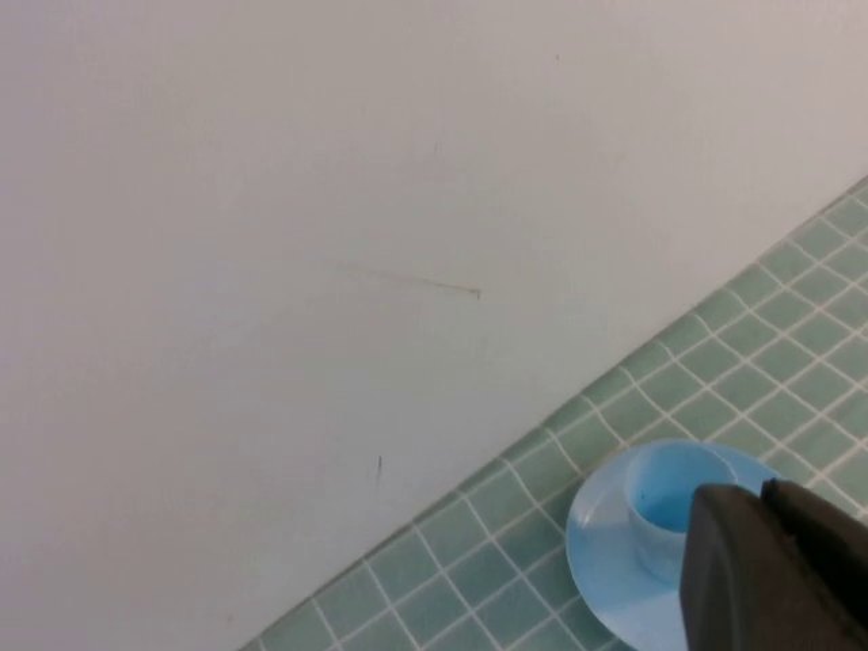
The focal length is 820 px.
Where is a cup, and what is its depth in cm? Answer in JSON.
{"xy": [662, 491], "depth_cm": 61.4}
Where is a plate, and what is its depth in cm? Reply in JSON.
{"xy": [597, 556], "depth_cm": 63.1}
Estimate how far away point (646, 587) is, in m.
0.611
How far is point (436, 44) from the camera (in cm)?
45.0
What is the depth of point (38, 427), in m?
0.427
